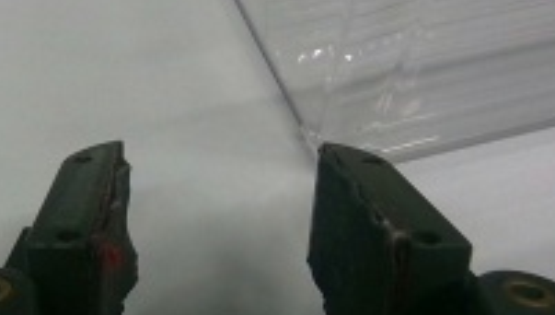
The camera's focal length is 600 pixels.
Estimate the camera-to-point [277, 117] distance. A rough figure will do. Looks like 17 centimeters.
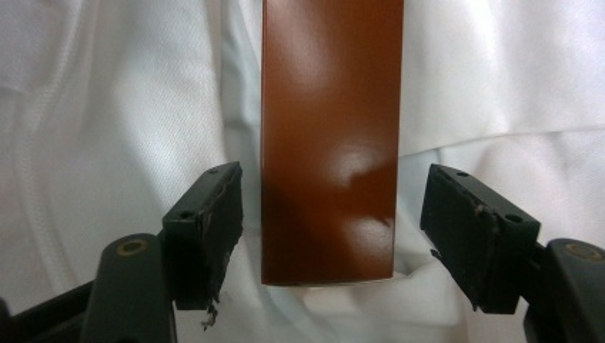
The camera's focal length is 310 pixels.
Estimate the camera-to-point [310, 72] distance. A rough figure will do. Looks like 10 centimeters.
